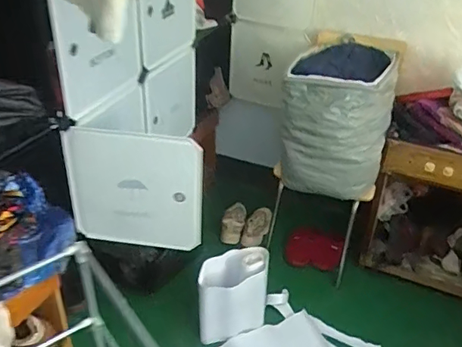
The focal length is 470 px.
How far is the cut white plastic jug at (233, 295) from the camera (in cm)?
162.5
